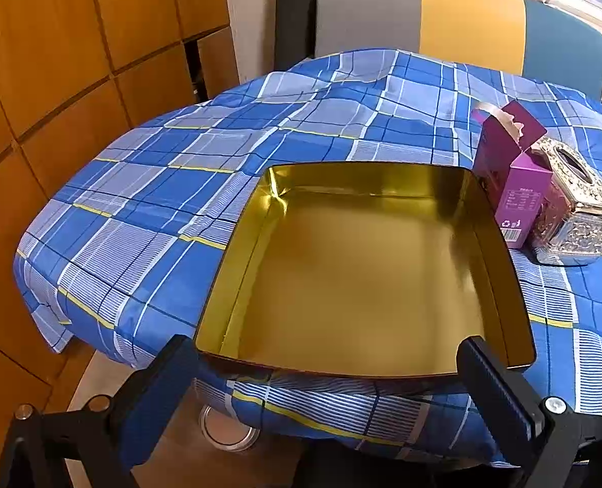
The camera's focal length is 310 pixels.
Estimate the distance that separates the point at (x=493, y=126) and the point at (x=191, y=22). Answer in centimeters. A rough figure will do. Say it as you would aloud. One hundred twenty-three centimetres.
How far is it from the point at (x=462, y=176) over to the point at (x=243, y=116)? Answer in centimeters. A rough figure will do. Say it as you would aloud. Fifty-one centimetres.
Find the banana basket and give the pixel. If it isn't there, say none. none
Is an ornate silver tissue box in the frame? Yes.
